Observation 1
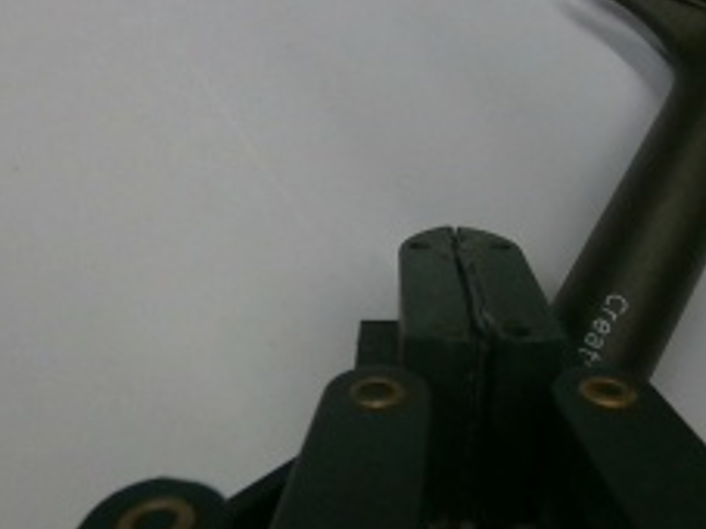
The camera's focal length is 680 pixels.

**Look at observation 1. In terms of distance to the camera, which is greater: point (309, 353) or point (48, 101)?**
point (48, 101)

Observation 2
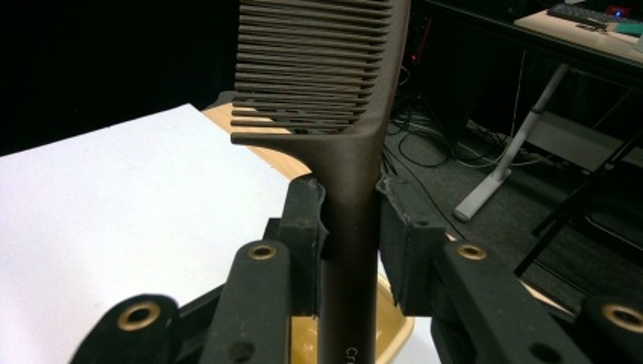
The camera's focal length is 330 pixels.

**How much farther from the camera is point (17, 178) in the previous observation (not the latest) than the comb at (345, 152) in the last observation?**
4.6 cm

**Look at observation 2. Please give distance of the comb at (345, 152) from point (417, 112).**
approx. 206.4 cm

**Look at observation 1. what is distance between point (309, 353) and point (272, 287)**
approx. 1.4 cm

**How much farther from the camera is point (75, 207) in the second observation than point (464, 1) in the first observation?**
19.4 cm

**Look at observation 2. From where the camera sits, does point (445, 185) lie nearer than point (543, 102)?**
no

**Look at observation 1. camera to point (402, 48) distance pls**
approx. 13.9 cm

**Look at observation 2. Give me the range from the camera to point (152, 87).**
approx. 81.3 cm

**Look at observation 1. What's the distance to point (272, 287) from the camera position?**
approx. 12.8 cm

